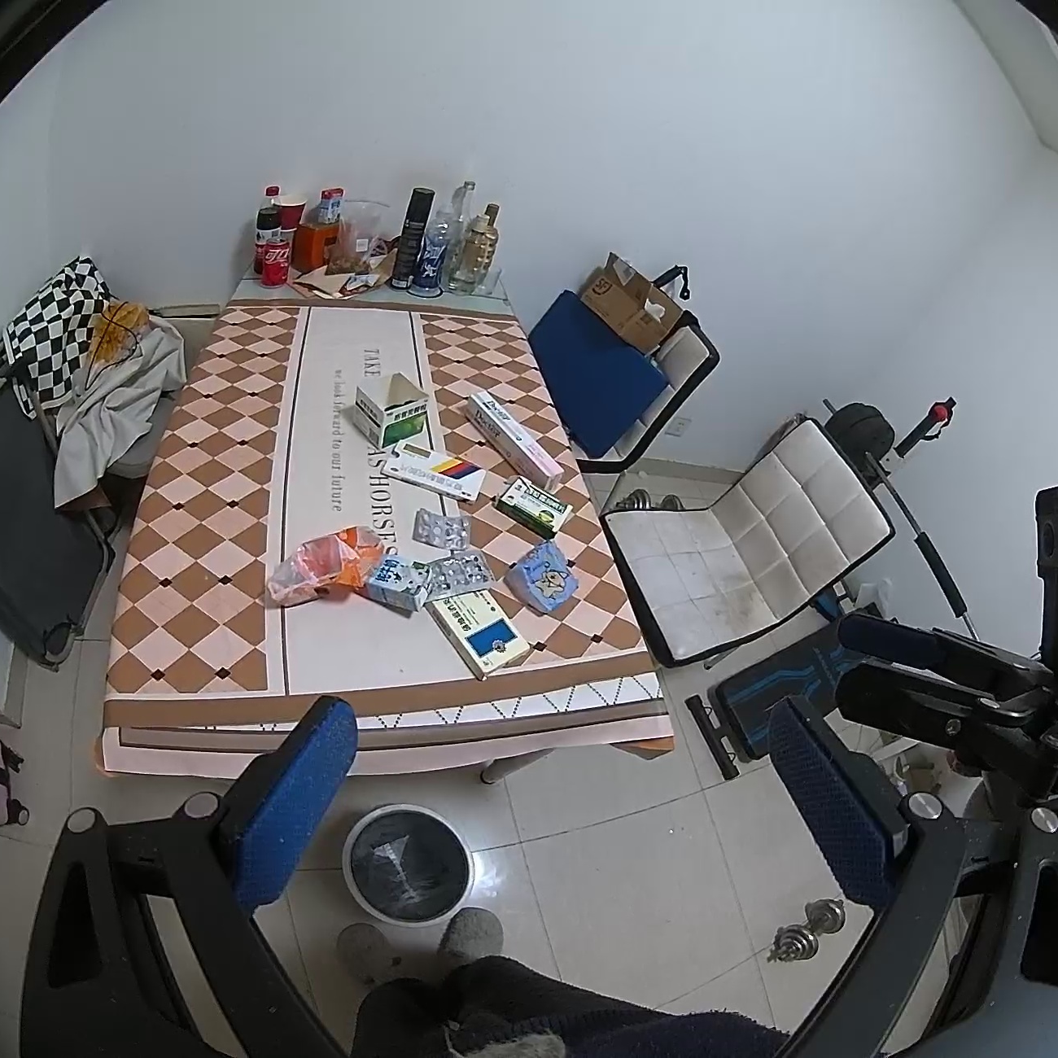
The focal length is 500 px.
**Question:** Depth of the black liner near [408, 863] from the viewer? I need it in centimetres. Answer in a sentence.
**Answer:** From the lens, the black liner near [408, 863] is about 90.8 centimetres away.

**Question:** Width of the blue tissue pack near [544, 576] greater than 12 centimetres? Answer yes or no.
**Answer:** No.

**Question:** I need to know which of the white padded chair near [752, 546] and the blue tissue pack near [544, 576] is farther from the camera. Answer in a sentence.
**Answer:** Of the white padded chair near [752, 546] and the blue tissue pack near [544, 576], the one farther from the camera is the white padded chair.

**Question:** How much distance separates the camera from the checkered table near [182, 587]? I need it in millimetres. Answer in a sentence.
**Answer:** The depth of the checkered table near [182, 587] is 464 millimetres.

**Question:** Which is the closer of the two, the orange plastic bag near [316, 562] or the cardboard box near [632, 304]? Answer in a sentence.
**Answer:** Comparing how far the orange plastic bag near [316, 562] and the cardboard box near [632, 304] are from the camera, the nearer is the orange plastic bag.

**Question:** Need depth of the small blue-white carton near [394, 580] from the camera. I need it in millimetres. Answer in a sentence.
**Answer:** In camera coordinates, the small blue-white carton near [394, 580] has a depth of 538 millimetres.

